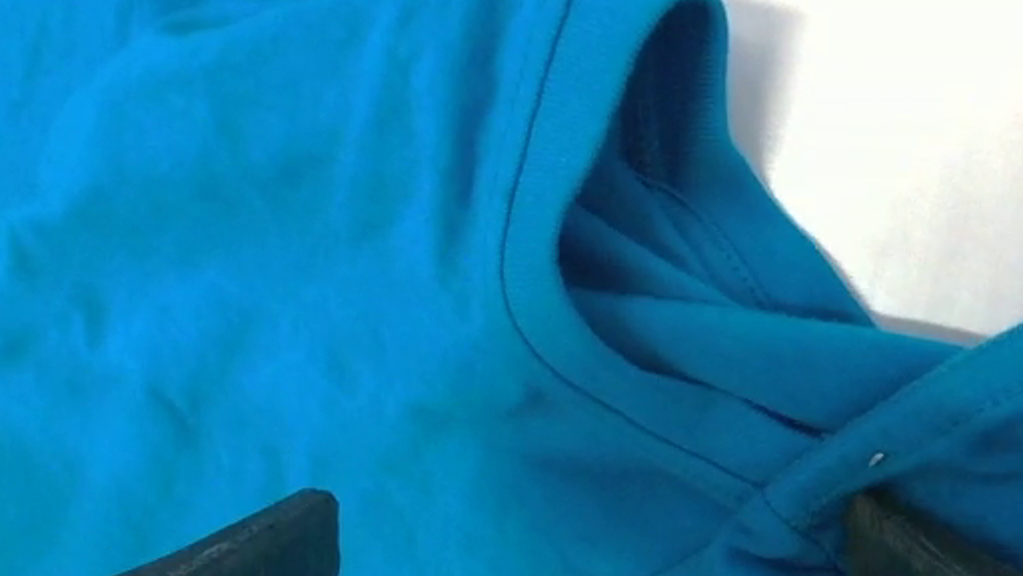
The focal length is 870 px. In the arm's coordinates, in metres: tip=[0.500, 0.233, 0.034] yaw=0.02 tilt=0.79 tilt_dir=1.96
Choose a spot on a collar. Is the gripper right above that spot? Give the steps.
Collar: at (520, 187)
Where the gripper would land: (603, 502)
Error right in the image ≈ -0.009 m
Error up in the image ≈ 0.053 m
Image right, in the arm's axes = (cos(yaw), sin(yaw)) = (cos(0.02), sin(0.02)) = (1.000, 0.020)
Image up, in the arm's axes = (-sin(yaw), cos(yaw)) = (-0.020, 1.000)
Move = error right * image right + error up * image up = -0.009 * (1.000, 0.020) + 0.053 * (-0.020, 1.000) = (-0.010, 0.053) m
Target = tip + move = (0.500, 0.233) + (-0.010, 0.053) = (0.490, 0.286) m
Length of the move = sqrt((-0.010)^2 + 0.053^2) = 0.054 m
Lined up (within 0.02 m)? 0.054 >= 0.02, so no
